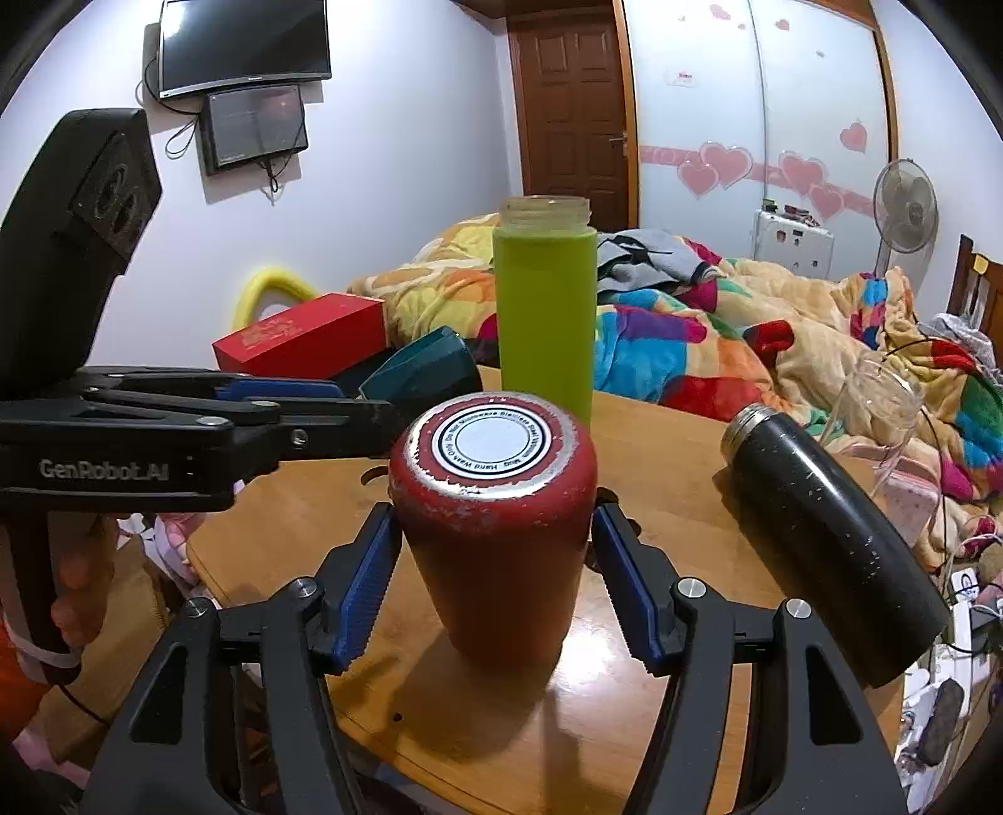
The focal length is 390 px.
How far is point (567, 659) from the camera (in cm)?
16.3
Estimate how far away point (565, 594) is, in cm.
11.9
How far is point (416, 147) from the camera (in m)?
1.610
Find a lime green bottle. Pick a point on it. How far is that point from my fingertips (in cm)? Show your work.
Where the fingertips would meet: pixel (495, 524), depth ≈ 12.9 cm
Lime green bottle: pixel (545, 239), depth ≈ 18.5 cm
Forward = object depth - fingertip depth = 18.5 - 12.9 = 5.6 cm
Right of the fingertips ≈ 2.6 cm
Down from the fingertips ≈ -12.9 cm
Distance = sqrt(forward^2 + right^2 + down^2) = sqrt(5.6^2 + 2.6^2 + (-12.9)^2) = 14.3 cm
